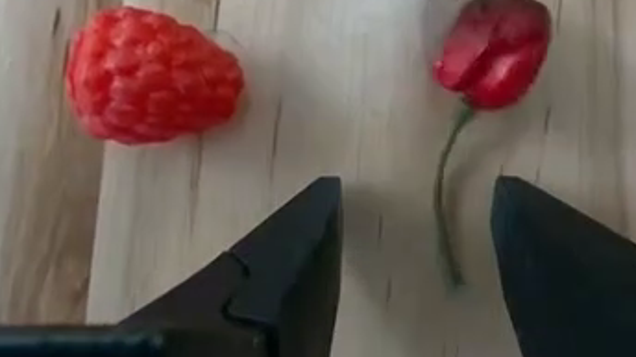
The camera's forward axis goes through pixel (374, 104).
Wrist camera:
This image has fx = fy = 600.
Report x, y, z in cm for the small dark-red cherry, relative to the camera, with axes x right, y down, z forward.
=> 2.1, -1.0, 10.4
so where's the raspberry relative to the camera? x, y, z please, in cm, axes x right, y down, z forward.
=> -3.5, -0.4, 9.5
